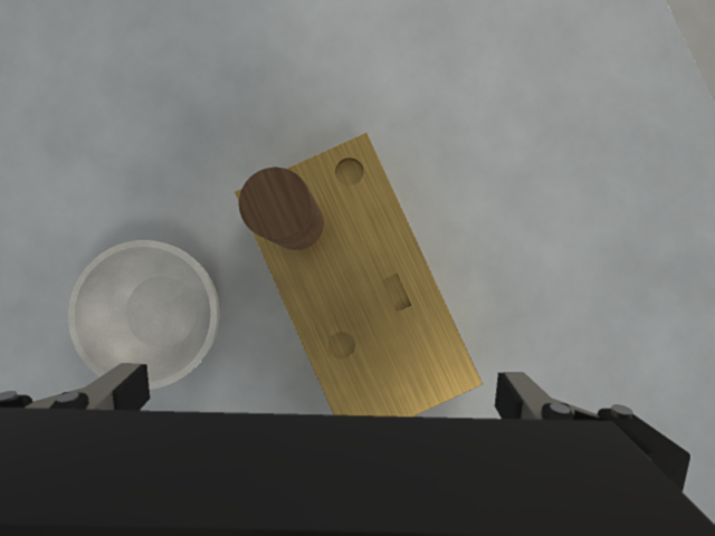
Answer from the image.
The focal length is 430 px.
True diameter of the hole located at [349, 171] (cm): 1.8
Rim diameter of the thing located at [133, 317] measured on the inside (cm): 9.1
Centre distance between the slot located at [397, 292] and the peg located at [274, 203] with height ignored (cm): 7.7
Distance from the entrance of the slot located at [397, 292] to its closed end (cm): 0.6
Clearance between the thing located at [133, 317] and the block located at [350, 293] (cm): 4.1
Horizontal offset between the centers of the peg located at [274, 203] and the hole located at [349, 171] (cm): 4.7
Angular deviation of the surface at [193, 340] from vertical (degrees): 54
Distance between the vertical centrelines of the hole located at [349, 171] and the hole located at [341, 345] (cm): 11.0
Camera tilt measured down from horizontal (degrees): 88
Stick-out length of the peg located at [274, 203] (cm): 6.8
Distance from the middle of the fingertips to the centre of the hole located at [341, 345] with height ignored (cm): 0.8
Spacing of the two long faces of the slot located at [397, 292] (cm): 1.0
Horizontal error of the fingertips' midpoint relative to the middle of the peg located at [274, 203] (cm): 7.5
